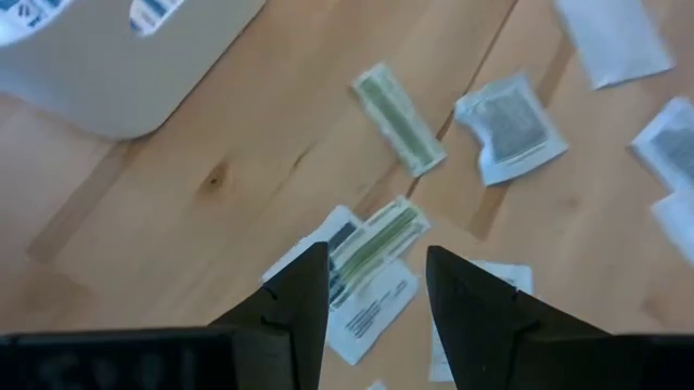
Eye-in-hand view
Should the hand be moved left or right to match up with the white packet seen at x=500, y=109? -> right
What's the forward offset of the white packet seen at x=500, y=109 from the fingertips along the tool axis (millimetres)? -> 96
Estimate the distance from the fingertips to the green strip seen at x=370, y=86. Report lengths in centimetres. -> 10.7
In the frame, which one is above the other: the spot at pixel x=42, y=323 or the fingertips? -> the fingertips
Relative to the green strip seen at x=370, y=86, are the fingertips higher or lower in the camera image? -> lower
